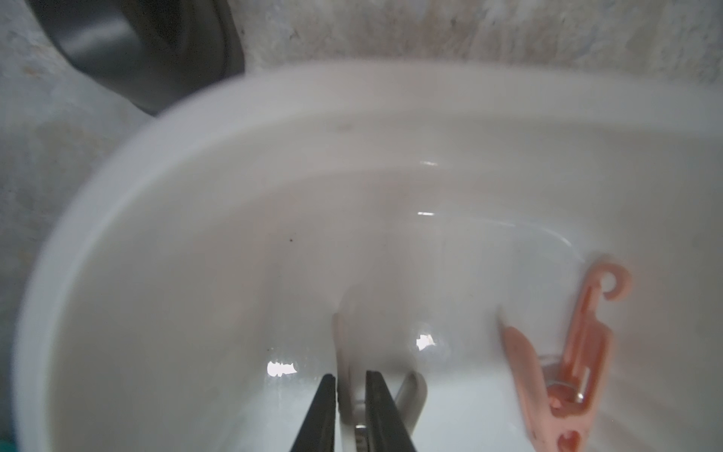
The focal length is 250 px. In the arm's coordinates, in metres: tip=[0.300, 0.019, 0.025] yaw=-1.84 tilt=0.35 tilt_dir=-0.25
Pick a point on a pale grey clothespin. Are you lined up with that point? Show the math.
Pale grey clothespin: at (341, 344)
Spot straight below the gripper: (352, 369)
Offset right in the picture ≈ -0.005 m
Offset up in the picture ≈ 0.010 m
Picture right, in the arm's axes = (cos(yaw), sin(yaw)) = (cos(-1.84), sin(-1.84)) = (-0.266, -0.964)
Picture up, in the arm's axes = (-sin(yaw), cos(yaw)) = (0.964, -0.266)
Move = offset right × picture right + offset up × picture up = -0.005 × (-0.266, -0.964) + 0.010 × (0.964, -0.266) = (0.011, 0.002) m
Goal = tip + move = (0.300, 0.019) + (0.011, 0.002) = (0.311, 0.021) m
Distance to move = √(0.011² + 0.002²) = 0.011 m
Lined up (within 0.02 m)? 0.011 < 0.02, so yes
